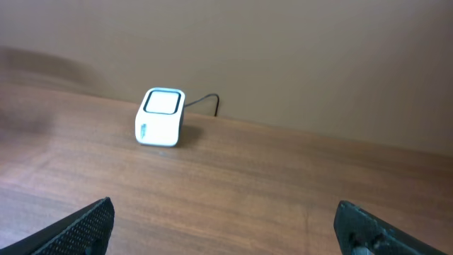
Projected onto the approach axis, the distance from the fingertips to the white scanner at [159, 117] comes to 36.0 cm.
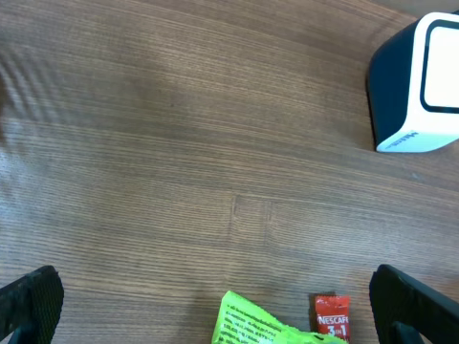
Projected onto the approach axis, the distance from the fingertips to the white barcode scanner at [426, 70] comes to 23.3 cm.
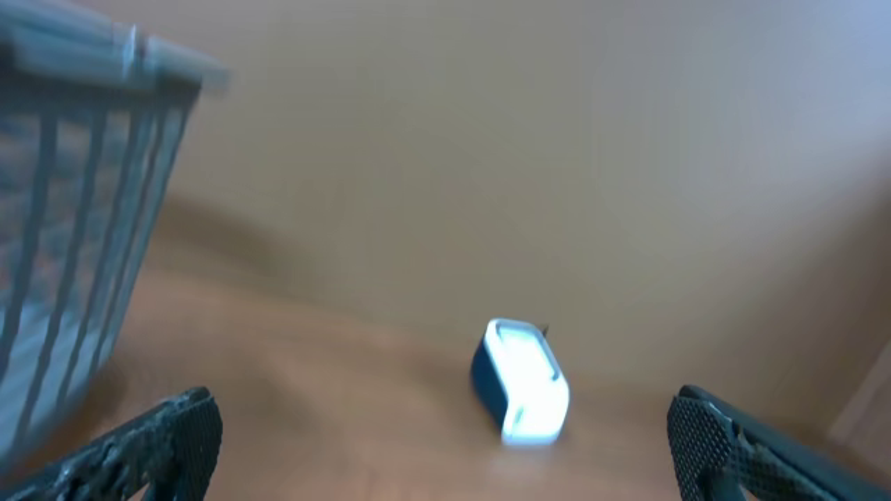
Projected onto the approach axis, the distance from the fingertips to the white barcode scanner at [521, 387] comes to 31.9 cm.
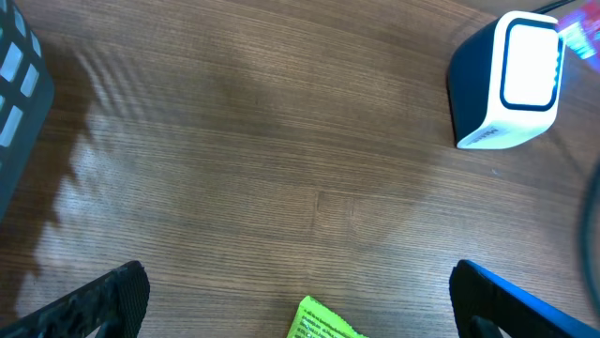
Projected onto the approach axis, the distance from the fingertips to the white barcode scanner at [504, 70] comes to 23.2 cm.
